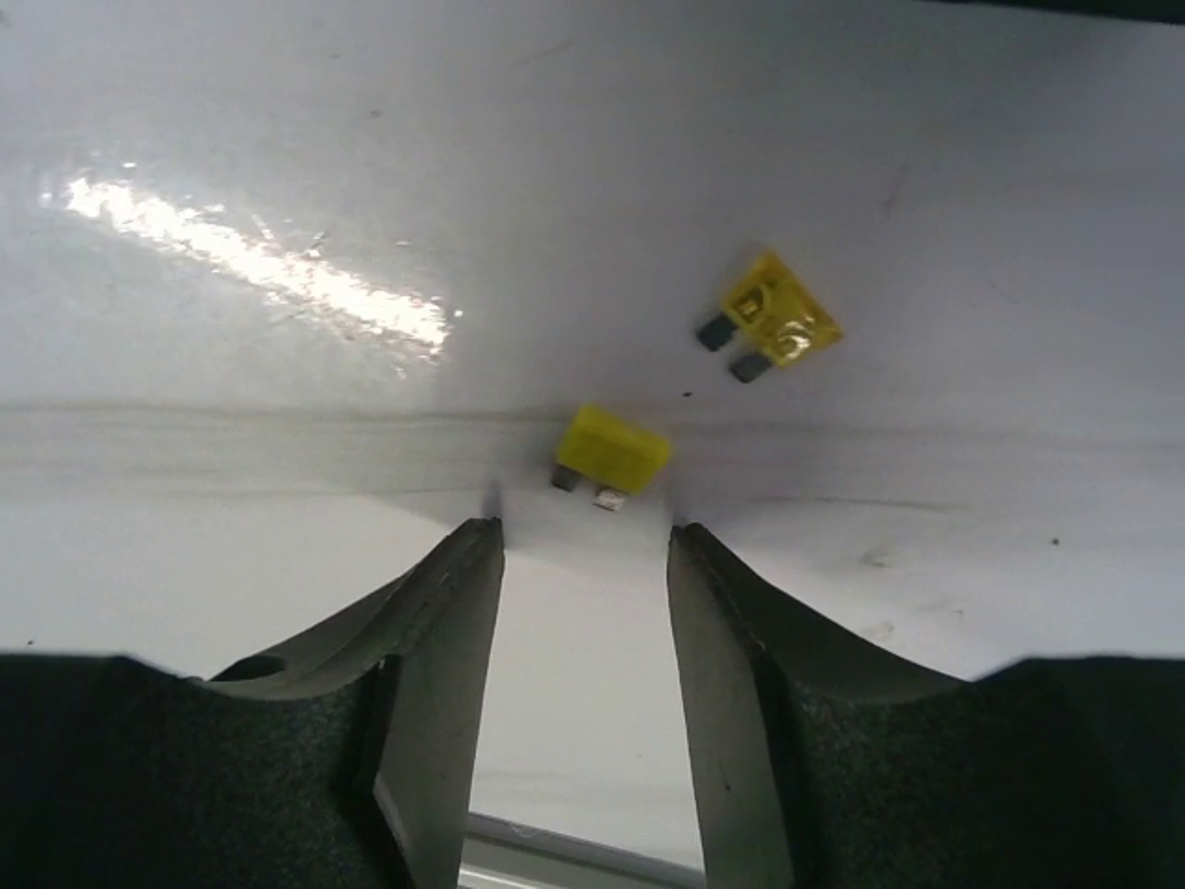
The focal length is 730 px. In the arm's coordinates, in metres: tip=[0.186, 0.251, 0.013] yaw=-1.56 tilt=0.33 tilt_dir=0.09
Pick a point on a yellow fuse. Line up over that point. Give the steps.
Yellow fuse: pixel (602, 449)
Where the gripper would land: (571, 527)
Offset right in the image: about 0.007 m
Offset up in the image: about 0.020 m
Image right, in the arm's axes = (cos(yaw), sin(yaw)) = (cos(-1.56), sin(-1.56)) = (0.011, -1.000)
Image up, in the arm's axes = (-sin(yaw), cos(yaw)) = (1.000, 0.011)
Move = offset right * image right + offset up * image up = 0.007 * (0.011, -1.000) + 0.020 * (1.000, 0.011) = (0.020, -0.007) m
Goal = tip + move = (0.186, 0.251) + (0.020, -0.007) = (0.206, 0.244) m
Distance to move = sqrt(0.020^2 + (-0.007)^2) = 0.021 m
Lined up already (within 0.02 m)? 0.021 >= 0.02, so no
